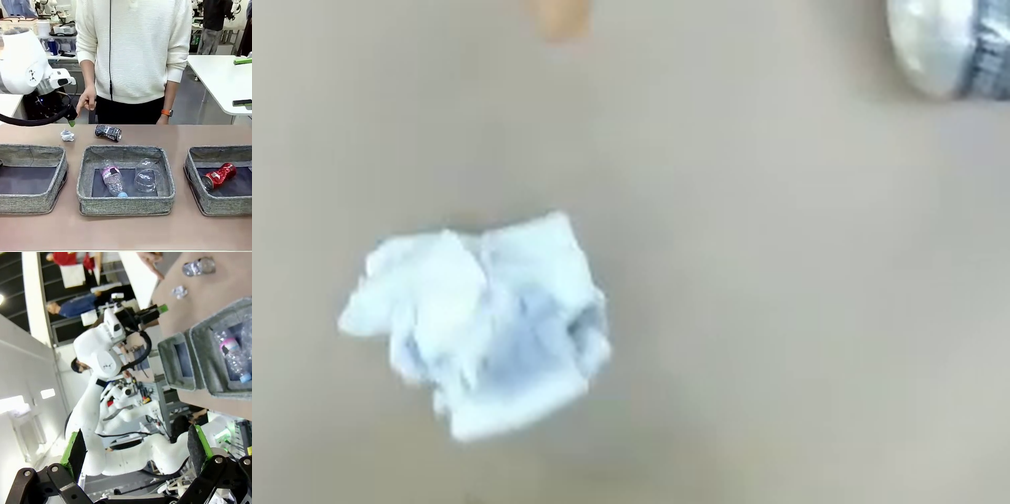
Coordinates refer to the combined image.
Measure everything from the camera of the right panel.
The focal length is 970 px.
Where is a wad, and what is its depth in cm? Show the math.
Position in the image: (479, 326)
Edges: (387, 346), (608, 312)
Span in the image = sqrt((608 - 387)**2 + (346 - 312)**2) = 224 px
Actual span ~ 5.4 cm
Distance from the camera = focal length * actual span / span in the image = 970 * 5.4 / 224 = 23.4 cm
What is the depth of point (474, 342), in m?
0.223
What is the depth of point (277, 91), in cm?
24.0
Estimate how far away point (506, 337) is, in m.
0.224
